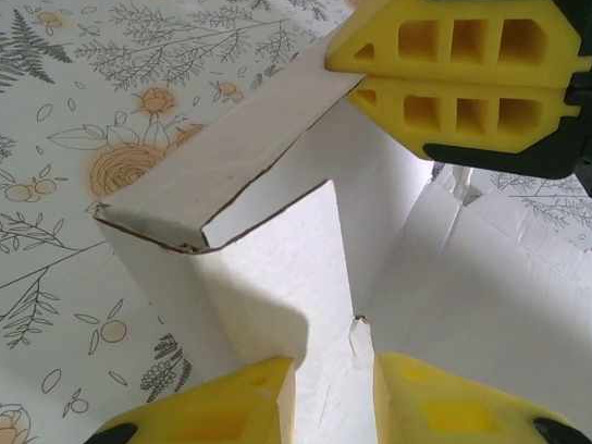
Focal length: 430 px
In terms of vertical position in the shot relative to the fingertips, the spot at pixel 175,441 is further down.
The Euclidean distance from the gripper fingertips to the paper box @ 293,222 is 38 millimetres.
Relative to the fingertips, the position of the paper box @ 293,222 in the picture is higher.
